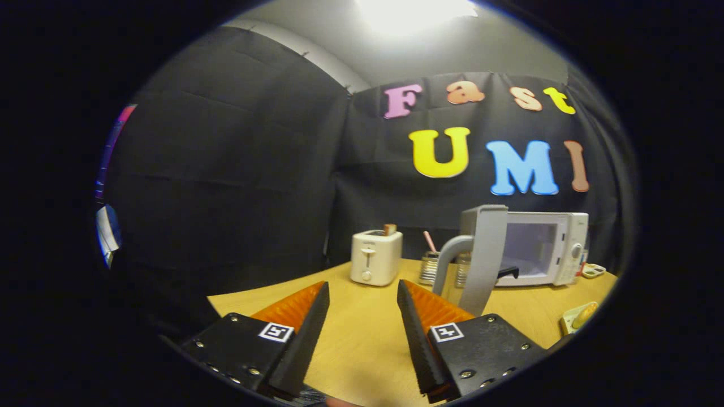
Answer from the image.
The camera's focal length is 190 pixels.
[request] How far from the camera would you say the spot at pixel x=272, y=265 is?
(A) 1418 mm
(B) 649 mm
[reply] B
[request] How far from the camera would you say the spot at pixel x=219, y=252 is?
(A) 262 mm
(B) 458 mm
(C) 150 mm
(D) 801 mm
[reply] B
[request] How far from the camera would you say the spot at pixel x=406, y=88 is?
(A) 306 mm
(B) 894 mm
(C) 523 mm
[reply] B
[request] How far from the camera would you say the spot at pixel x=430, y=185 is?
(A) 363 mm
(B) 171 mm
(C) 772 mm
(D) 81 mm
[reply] C
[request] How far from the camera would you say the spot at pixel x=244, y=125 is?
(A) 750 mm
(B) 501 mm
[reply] B
